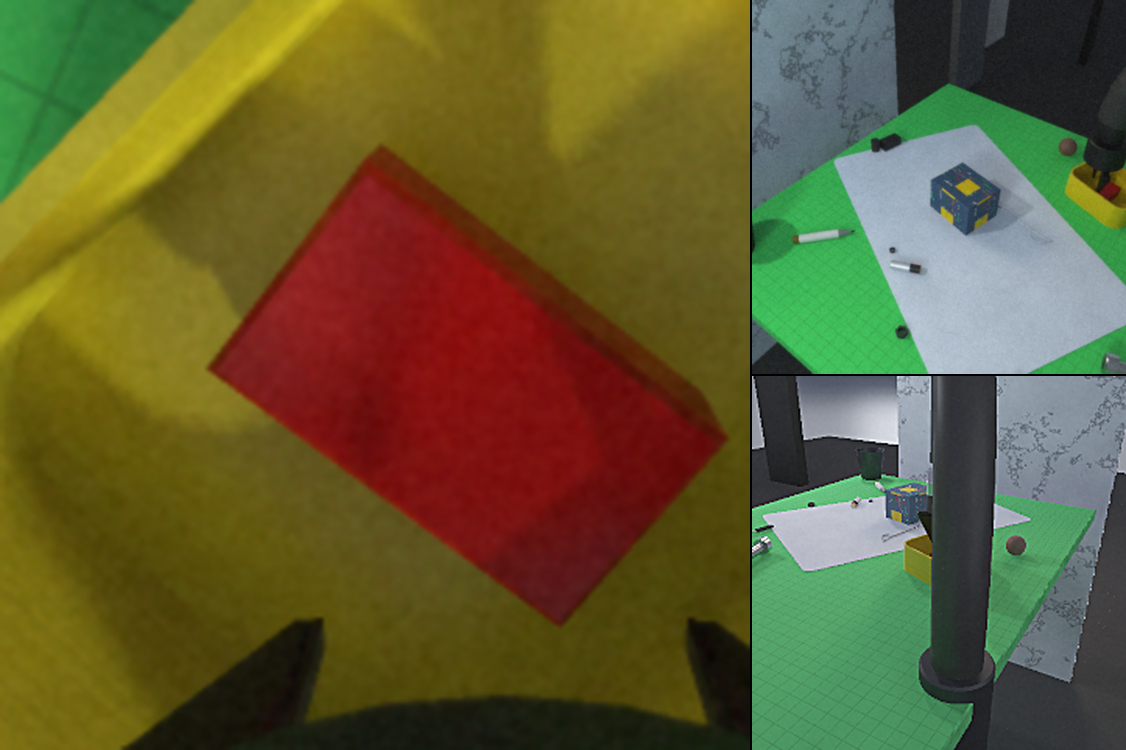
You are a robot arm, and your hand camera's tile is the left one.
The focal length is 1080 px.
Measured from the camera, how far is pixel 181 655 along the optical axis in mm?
165

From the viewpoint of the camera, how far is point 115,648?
0.508 ft

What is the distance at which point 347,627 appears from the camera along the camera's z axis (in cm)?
17.3

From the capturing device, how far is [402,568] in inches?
6.64

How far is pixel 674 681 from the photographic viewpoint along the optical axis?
152 millimetres

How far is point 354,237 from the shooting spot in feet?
0.43

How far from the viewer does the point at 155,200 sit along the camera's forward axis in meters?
0.16
